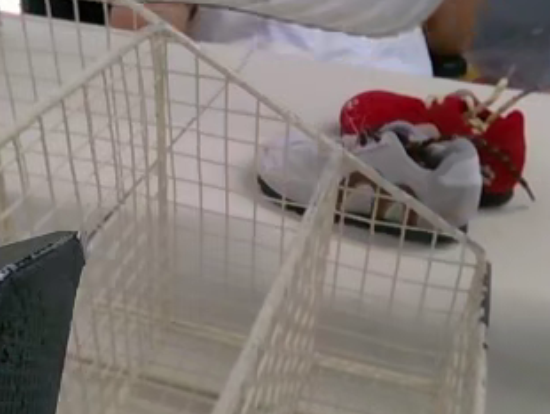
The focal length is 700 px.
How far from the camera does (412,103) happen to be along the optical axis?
1.883 feet

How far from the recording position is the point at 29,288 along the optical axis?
7.9cm

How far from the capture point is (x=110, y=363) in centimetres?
35.7

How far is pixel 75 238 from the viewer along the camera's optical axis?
9.5cm

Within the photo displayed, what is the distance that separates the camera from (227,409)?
166 millimetres

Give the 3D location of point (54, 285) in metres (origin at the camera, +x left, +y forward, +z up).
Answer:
(0.028, 0.087, -0.010)

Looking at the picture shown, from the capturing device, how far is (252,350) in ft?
0.608

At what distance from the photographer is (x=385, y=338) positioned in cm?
39.6

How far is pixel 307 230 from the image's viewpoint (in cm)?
23.4

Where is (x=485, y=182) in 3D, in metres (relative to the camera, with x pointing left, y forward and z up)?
(-0.158, 0.527, 0.019)

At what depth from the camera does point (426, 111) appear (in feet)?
1.812
